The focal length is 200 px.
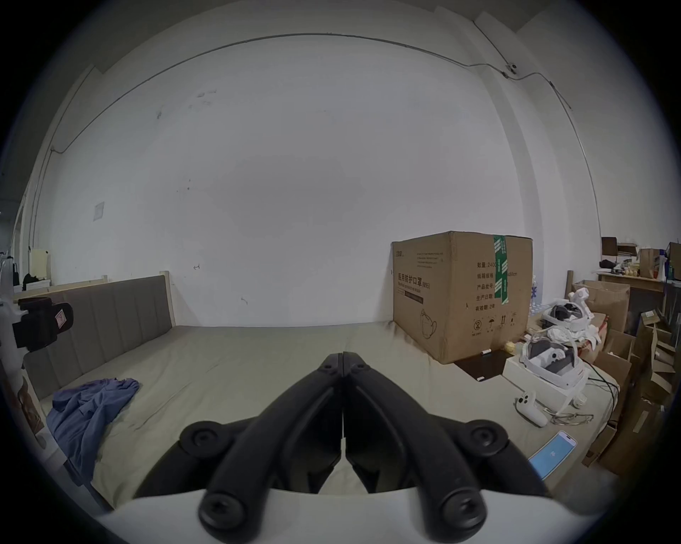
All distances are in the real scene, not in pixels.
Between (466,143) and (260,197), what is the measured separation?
1.650 m

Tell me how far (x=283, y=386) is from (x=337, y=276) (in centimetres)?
75.2

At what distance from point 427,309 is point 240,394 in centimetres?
78.3

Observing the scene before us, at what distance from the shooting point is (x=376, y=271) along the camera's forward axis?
123.6 cm

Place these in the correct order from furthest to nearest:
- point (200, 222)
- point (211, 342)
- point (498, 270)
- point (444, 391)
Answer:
point (200, 222) > point (211, 342) > point (498, 270) > point (444, 391)

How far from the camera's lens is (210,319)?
1.130 meters

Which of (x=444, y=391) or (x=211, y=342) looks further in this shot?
(x=211, y=342)

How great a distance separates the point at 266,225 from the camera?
1.144 metres

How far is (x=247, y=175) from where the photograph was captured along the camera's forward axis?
1103mm

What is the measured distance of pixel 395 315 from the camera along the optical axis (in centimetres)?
120.7

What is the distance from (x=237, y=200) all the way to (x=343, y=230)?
2.285ft

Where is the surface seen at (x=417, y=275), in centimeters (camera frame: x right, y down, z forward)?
(36.4, 1.6, 90.9)

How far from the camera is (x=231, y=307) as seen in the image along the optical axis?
1.146 metres

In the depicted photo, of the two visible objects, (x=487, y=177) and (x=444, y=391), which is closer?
(x=444, y=391)

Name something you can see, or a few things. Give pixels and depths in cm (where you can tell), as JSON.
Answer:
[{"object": "crumpled blue short-sleeved shirt", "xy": [90, 409]}, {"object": "cardboard box", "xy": [460, 294], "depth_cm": 63.7}]

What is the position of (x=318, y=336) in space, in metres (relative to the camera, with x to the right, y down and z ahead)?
(-0.112, 0.335, 1.006)

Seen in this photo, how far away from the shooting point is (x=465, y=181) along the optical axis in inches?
48.98

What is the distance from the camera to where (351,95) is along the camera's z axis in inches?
44.31
